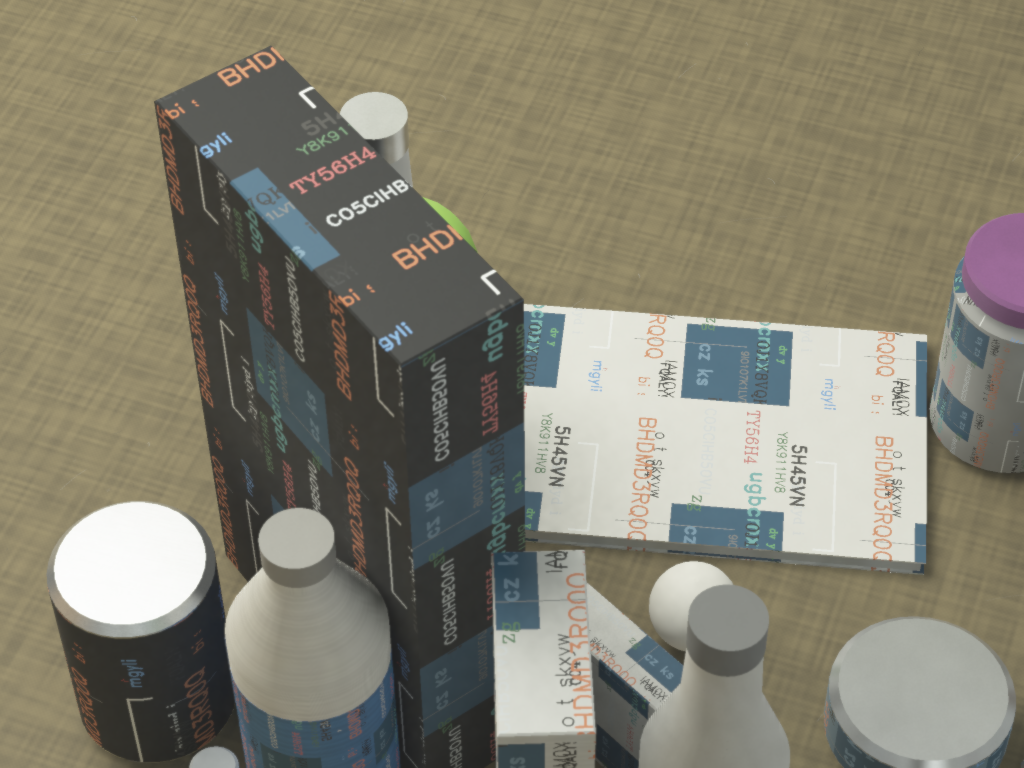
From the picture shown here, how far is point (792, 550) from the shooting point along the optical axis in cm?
122.2

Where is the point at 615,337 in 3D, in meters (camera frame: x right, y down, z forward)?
(0.054, -0.024, 1.313)

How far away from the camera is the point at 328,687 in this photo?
3.338 feet

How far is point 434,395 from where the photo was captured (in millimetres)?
935

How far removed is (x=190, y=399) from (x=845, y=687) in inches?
14.94

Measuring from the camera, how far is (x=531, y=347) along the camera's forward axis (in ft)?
4.293

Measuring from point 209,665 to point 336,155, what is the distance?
268 millimetres

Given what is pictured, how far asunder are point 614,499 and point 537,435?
5.6 cm

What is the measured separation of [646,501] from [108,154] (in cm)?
39.2

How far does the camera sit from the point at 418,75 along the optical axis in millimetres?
1458

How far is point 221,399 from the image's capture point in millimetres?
1116

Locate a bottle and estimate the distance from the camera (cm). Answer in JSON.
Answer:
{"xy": [311, 655], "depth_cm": 101.1}

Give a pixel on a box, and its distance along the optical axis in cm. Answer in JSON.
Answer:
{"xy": [353, 376], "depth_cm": 95.7}

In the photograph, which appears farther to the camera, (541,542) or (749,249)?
(749,249)

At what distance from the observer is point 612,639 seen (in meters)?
1.101

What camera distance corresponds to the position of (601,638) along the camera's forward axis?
43.35 inches

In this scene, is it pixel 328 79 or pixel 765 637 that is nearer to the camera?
pixel 765 637

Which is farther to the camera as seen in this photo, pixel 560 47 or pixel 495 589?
pixel 560 47

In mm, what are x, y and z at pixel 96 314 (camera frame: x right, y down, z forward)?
(-222, -37, 1339)
